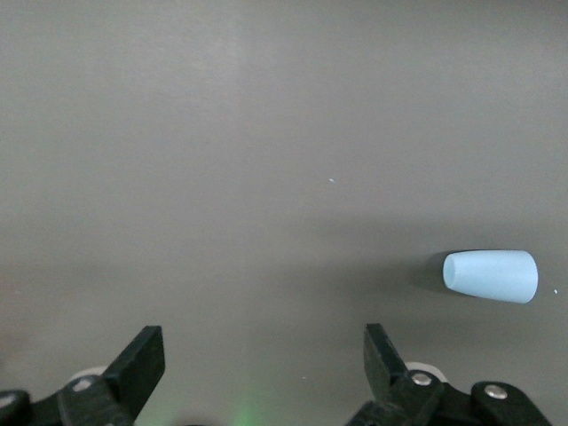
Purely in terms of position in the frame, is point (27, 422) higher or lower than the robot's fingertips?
lower

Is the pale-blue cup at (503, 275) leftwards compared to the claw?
nope

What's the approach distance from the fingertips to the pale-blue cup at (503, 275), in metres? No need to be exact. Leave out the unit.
0.31

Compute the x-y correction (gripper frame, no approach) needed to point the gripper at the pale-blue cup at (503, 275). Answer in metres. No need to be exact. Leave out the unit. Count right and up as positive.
0.31, -0.05

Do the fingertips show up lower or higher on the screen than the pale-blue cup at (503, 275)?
lower

